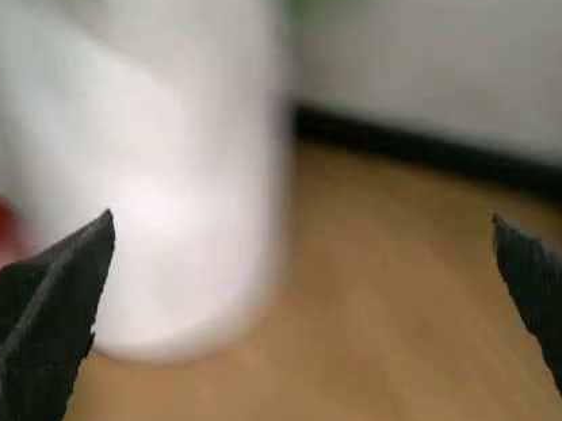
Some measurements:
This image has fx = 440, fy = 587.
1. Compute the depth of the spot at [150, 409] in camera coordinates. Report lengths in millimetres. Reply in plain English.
Its depth is about 471mm.
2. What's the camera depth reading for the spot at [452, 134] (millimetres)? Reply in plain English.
About 784mm from the camera.
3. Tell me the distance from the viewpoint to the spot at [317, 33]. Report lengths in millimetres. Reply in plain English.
It's 815mm away.
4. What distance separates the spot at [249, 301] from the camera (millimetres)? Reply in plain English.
About 577mm from the camera.
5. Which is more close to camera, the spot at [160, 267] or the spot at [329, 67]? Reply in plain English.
Looks like the spot at [160, 267].
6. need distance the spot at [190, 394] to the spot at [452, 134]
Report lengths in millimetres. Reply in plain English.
564mm
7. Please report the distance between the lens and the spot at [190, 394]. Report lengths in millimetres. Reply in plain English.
Estimated at 483mm.
